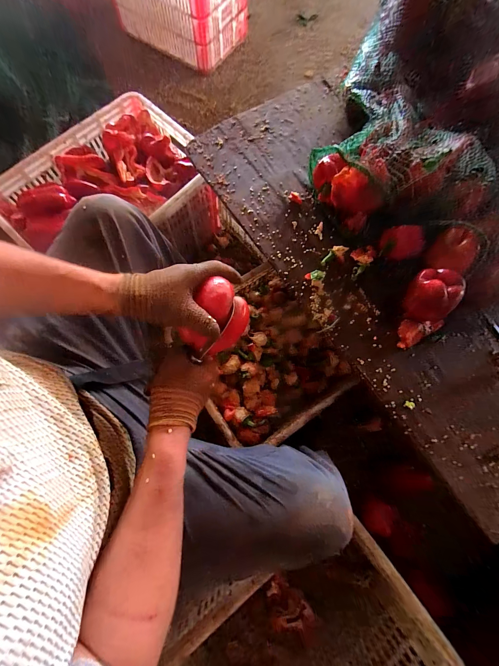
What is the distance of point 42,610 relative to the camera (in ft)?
0.559

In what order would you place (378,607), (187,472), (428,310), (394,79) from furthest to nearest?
(378,607) > (394,79) > (428,310) > (187,472)

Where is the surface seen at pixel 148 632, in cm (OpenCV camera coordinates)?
(-9.1, 27.0, 23.5)

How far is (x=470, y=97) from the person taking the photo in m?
0.543

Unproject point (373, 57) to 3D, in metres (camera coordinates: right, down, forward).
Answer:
(0.281, -0.626, 0.591)

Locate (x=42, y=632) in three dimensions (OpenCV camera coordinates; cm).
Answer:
(-13.2, 19.1, 16.6)

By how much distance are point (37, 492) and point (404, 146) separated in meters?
0.724

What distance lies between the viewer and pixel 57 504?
21.9 cm

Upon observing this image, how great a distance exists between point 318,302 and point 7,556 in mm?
520

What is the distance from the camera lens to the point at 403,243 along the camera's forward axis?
54.0 cm

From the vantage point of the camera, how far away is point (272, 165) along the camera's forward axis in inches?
23.96

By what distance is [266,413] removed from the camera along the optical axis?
592 mm

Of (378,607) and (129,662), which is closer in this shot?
(129,662)

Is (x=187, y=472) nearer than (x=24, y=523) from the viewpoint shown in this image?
No

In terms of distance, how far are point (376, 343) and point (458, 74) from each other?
0.590 metres

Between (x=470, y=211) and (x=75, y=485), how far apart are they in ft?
2.395

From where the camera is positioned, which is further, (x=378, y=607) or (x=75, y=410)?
(x=378, y=607)

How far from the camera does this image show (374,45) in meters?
0.596

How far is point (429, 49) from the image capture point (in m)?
0.548

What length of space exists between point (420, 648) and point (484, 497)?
378 millimetres

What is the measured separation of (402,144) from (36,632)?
2.507ft

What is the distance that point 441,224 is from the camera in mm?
505

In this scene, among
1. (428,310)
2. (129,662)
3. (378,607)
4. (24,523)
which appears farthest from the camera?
(378,607)
